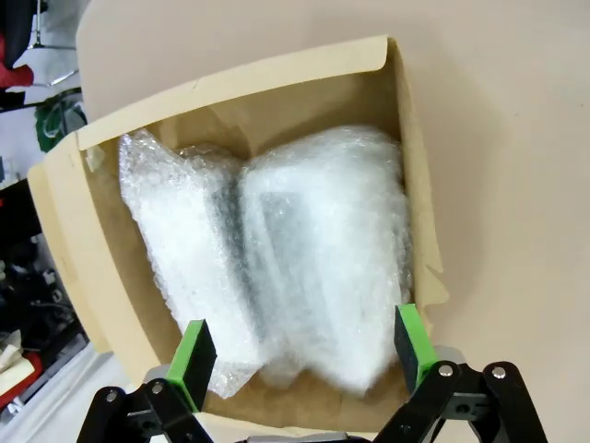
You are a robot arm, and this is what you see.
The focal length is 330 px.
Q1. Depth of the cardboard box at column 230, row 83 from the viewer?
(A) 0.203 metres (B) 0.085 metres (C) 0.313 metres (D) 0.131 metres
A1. D

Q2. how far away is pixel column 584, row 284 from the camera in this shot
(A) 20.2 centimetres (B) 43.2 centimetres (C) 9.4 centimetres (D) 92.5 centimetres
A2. A

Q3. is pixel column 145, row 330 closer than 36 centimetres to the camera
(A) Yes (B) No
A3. A

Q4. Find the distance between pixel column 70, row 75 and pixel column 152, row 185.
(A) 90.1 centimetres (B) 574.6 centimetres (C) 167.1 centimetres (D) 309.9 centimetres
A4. C

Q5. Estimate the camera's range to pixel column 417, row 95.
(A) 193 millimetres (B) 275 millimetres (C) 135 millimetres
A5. A

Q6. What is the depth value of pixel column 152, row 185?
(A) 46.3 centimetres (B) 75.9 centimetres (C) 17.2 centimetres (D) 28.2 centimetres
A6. C

